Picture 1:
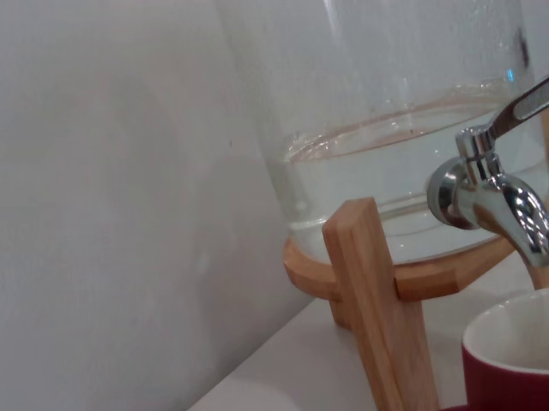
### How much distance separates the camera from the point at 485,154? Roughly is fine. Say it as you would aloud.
Twenty-one centimetres.

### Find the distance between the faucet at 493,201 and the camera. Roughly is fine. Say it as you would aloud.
Twenty-one centimetres.

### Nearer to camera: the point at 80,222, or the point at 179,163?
The point at 80,222.

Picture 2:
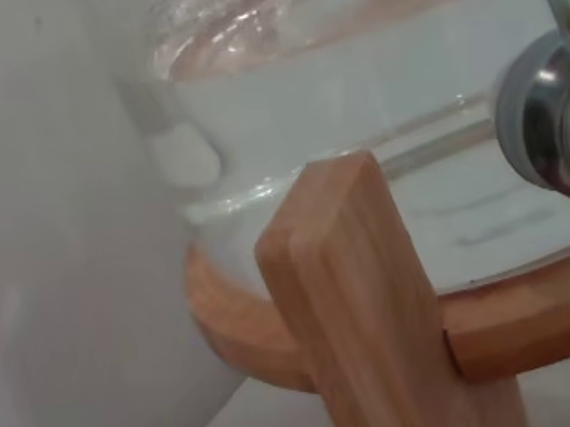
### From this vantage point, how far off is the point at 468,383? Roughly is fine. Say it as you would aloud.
Twenty-three centimetres.

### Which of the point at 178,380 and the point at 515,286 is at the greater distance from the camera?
The point at 178,380.

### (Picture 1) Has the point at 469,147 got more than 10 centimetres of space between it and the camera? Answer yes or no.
Yes.

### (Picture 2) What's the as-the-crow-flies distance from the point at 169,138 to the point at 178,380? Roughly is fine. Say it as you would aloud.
Nineteen centimetres.

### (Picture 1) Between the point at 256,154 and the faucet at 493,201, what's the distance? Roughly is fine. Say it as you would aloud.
Twenty-five centimetres.

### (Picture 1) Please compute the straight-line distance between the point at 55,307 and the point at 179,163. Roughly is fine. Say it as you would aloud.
Thirteen centimetres.

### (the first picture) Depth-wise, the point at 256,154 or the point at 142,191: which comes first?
The point at 142,191.

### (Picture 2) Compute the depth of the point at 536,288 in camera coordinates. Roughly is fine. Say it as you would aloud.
Twenty-two centimetres.

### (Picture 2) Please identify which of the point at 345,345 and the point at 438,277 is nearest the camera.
The point at 345,345.

